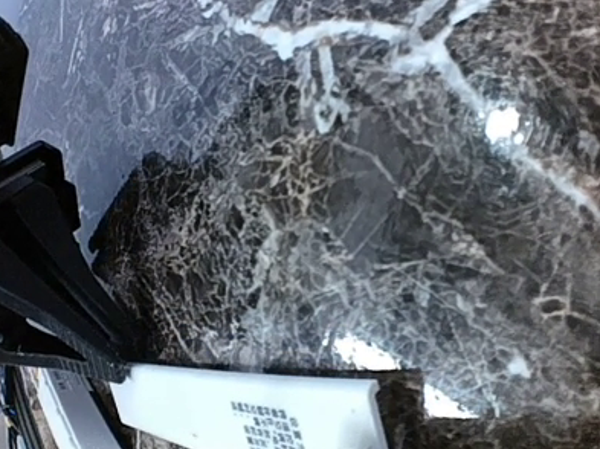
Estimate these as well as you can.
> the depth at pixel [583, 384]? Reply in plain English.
It's roughly 6.7 cm from the lens.
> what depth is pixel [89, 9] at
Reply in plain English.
Looks like 28.5 cm.
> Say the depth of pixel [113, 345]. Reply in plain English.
Estimated at 17.9 cm.
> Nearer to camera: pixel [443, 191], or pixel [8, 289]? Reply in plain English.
The nearer one is pixel [443, 191].
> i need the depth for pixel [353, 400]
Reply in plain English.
It's about 9.7 cm away.
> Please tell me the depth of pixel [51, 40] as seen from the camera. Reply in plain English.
It's 38.0 cm away.
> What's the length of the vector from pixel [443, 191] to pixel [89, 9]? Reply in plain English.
Best guess: 27.9 cm.
